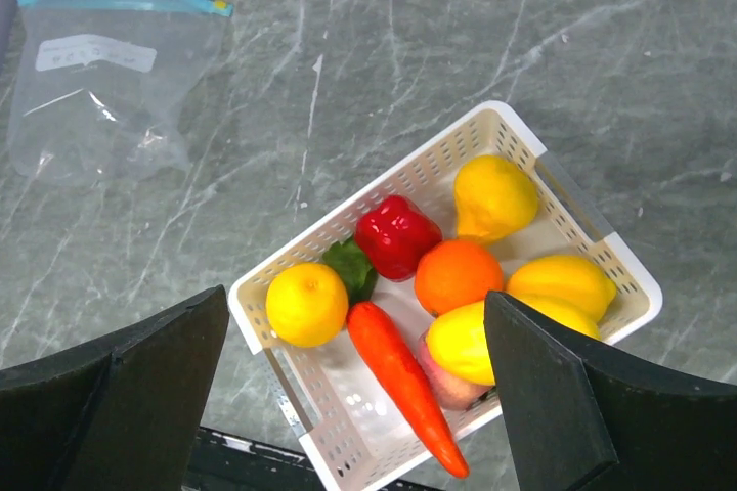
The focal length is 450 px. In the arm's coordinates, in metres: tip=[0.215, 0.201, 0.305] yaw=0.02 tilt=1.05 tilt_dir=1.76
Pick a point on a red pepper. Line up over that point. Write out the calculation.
Red pepper: pixel (398, 234)
Spot straight below the gripper: (446, 307)
Gap right in the picture ≈ -0.036 m
Gap up in the picture ≈ 0.060 m
Picture right, in the arm's axes = (cos(yaw), sin(yaw)) = (cos(0.02), sin(0.02)) = (1.000, 0.020)
Picture up, in the arm's axes = (-sin(yaw), cos(yaw)) = (-0.020, 1.000)
Move = gap right · picture right + gap up · picture up = -0.036 · (1.000, 0.020) + 0.060 · (-0.020, 1.000) = (-0.037, 0.059) m
Target = tip + move = (0.215, 0.201) + (-0.037, 0.059) = (0.178, 0.260) m
Length of the move = √((-0.037)² + 0.059²) = 0.070 m
Lined up already (within 0.02 m)? 0.070 ≥ 0.02, so no
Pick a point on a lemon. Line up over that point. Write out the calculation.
Lemon: pixel (308, 301)
Spot straight below the gripper: (446, 307)
Gap right in the picture ≈ -0.117 m
Gap up in the picture ≈ 0.006 m
Picture right, in the arm's axes = (cos(yaw), sin(yaw)) = (cos(0.02), sin(0.02)) = (1.000, 0.020)
Picture up, in the arm's axes = (-sin(yaw), cos(yaw)) = (-0.020, 1.000)
Move = gap right · picture right + gap up · picture up = -0.117 · (1.000, 0.020) + 0.006 · (-0.020, 1.000) = (-0.117, 0.004) m
Target = tip + move = (0.215, 0.201) + (-0.117, 0.004) = (0.098, 0.205) m
Length of the move = √((-0.117)² + 0.004²) = 0.117 m
Lined up already (within 0.02 m)? 0.117 ≥ 0.02, so no
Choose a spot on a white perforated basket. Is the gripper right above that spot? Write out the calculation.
White perforated basket: pixel (359, 442)
Spot straight below the gripper: (446, 307)
Gap right in the picture ≈ -0.095 m
Gap up in the picture ≈ -0.128 m
Picture right, in the arm's axes = (cos(yaw), sin(yaw)) = (cos(0.02), sin(0.02)) = (1.000, 0.020)
Picture up, in the arm's axes = (-sin(yaw), cos(yaw)) = (-0.020, 1.000)
Move = gap right · picture right + gap up · picture up = -0.095 · (1.000, 0.020) + (-0.128) · (-0.020, 1.000) = (-0.092, -0.130) m
Target = tip + move = (0.215, 0.201) + (-0.092, -0.130) = (0.123, 0.071) m
Length of the move = √((-0.092)² + (-0.130)²) = 0.159 m
Lined up (within 0.02 m)? 0.159 ≥ 0.02, so no
